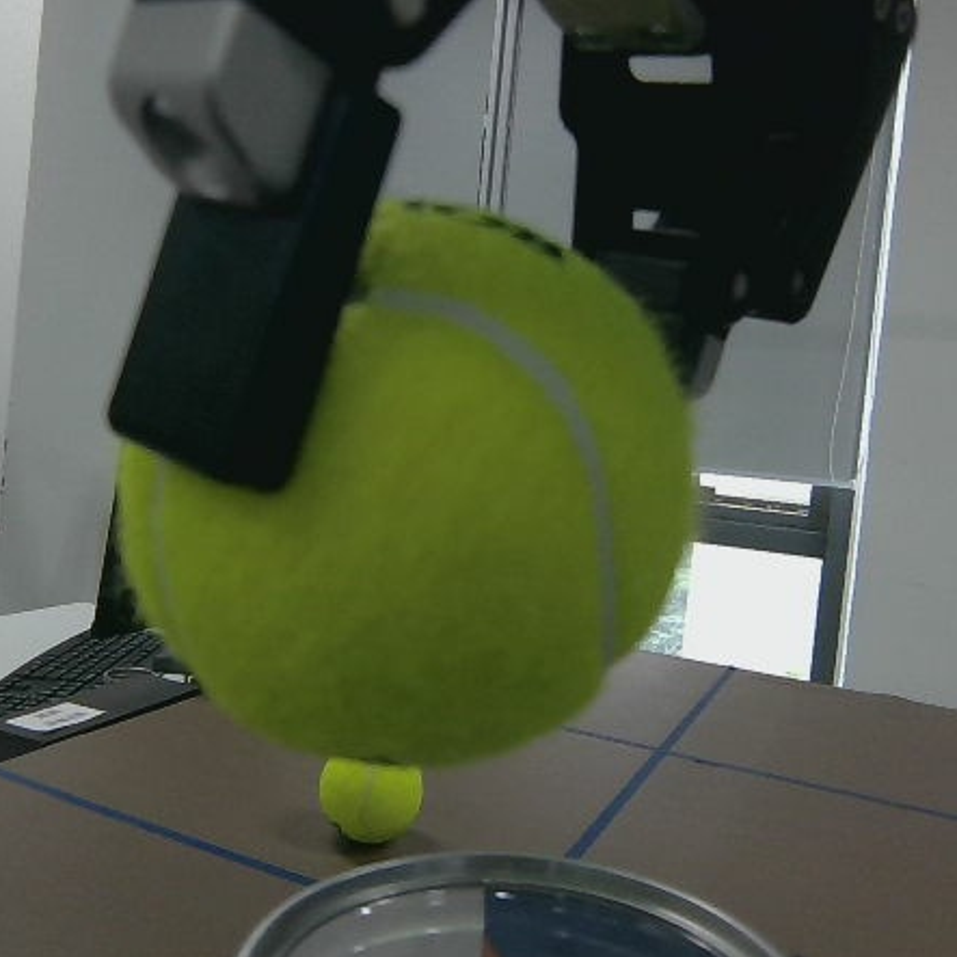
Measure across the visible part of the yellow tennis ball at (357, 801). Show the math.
True span ~ 6.4 cm
Endpoints: (320, 797), (419, 808)
Span in pixels = sqrt((419 - 320)**2 + (808 - 797)**2) = 100 px
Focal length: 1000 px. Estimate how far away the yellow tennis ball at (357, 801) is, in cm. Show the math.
Distance from the camera = focal length * true span / span in pixels = 1000 * 6.4 / 100 = 64.0 cm
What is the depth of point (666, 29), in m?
0.135
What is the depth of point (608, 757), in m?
0.872
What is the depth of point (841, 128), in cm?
15.2
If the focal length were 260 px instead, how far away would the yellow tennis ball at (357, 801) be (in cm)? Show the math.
Distance from the camera = focal length * true span / span in pixels = 260 * 6.4 / 100 = 16.6 cm
